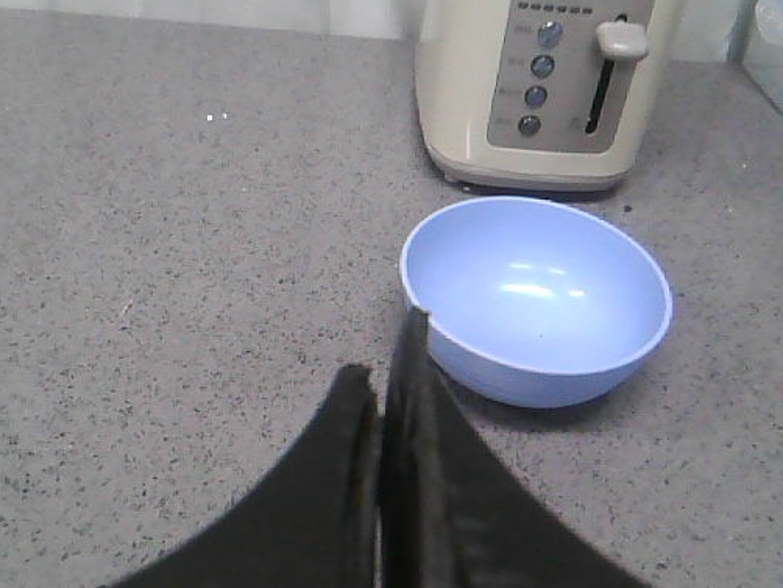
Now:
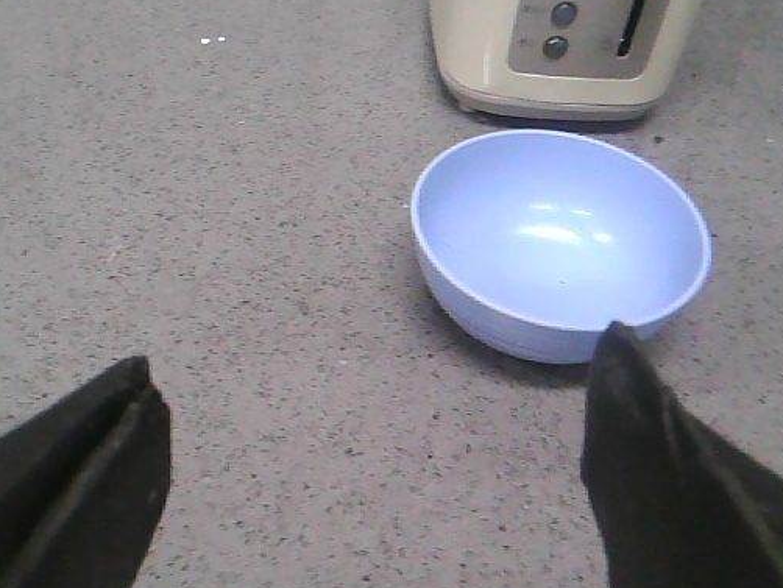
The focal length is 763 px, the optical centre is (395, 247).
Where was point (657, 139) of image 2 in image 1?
[627, 208]
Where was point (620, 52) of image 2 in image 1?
[587, 130]
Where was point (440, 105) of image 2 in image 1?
[427, 175]
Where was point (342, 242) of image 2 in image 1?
[337, 298]
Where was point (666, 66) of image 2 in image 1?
[632, 142]
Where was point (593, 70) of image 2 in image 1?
[564, 146]
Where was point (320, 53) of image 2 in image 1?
[317, 129]
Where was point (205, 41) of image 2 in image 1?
[209, 117]
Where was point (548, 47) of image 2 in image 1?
[522, 125]
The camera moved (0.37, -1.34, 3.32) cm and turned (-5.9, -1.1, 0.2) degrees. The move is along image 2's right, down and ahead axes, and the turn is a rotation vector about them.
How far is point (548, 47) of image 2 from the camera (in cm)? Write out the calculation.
Match in image 1: (522, 125)
Lens distortion: small
Corrected for the turn = (522, 125) rotated by (5.9, 1.1, -0.2) degrees = (540, 42)
Shift in x = 540 - 548 = -8 px, too small to triangulate
Estimated depth ~ 44.1 cm
